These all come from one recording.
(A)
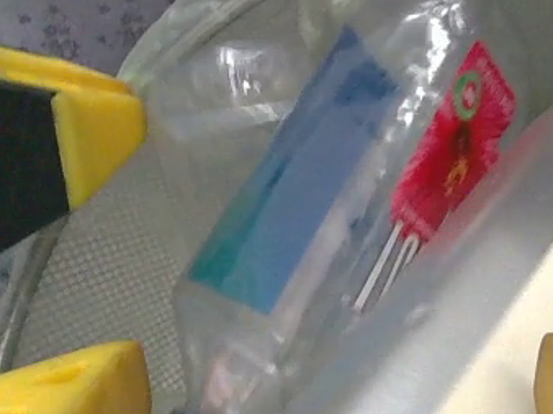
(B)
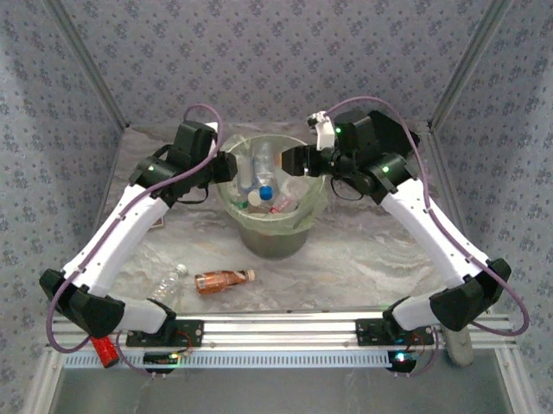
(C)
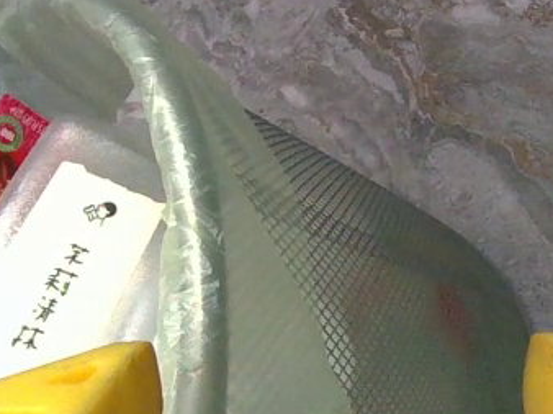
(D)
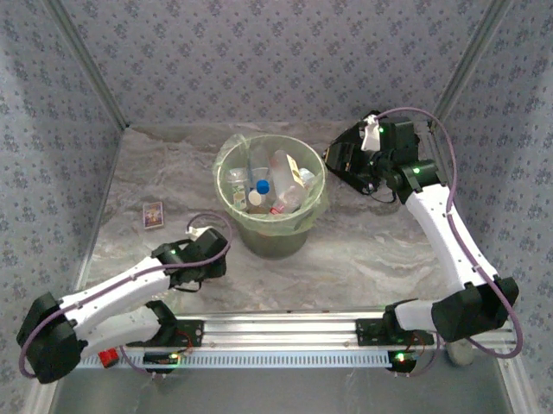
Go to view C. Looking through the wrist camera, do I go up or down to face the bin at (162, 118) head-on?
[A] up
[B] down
A
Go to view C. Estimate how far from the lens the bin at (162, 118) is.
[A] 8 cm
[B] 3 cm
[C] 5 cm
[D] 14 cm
D
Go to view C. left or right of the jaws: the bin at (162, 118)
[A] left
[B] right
A
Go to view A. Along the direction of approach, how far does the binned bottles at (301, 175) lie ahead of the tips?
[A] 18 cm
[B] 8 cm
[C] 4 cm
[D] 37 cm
B
